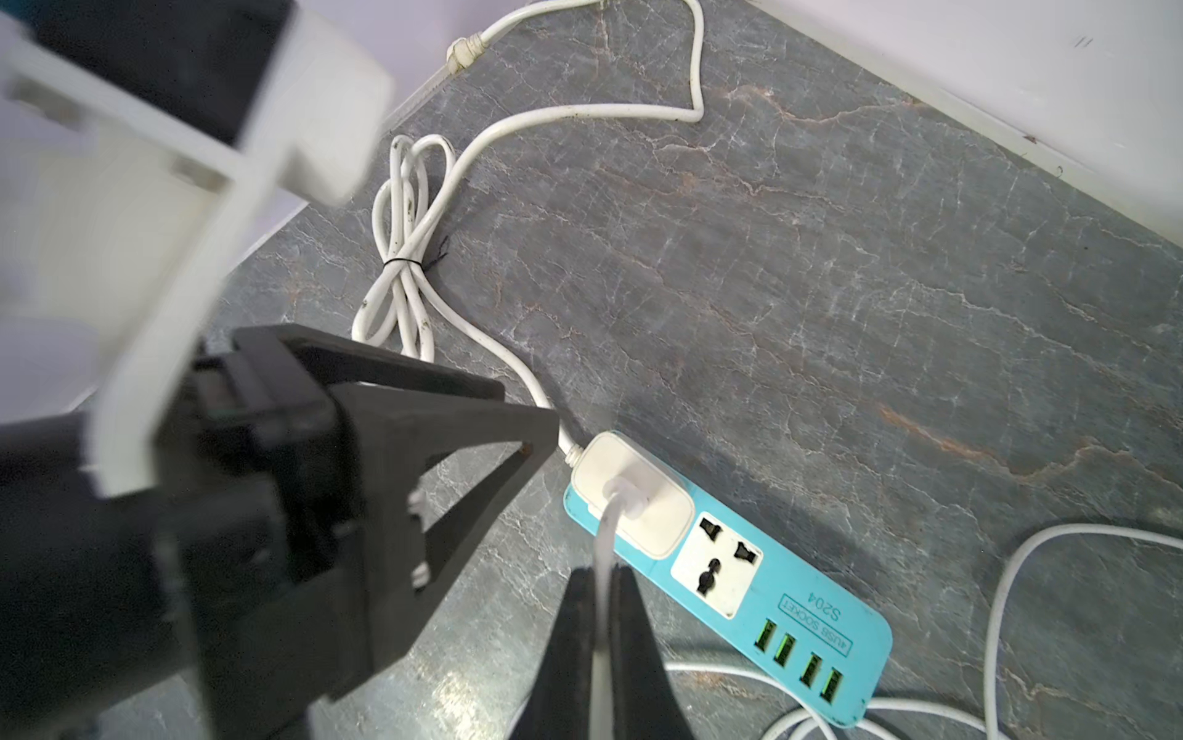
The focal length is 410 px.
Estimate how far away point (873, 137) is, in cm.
28.1
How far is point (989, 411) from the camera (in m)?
0.226
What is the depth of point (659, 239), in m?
0.280
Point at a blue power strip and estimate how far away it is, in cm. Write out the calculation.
Pixel: (803, 628)
Edges: (728, 641), (792, 552)
Apparent size = sqrt((792 - 728)**2 + (641 - 552)**2) = 110 px
Physical size ~ 4.4 cm
Distance = focal length * physical size / apparent size = 410 * 4.4 / 110 = 16.4 cm
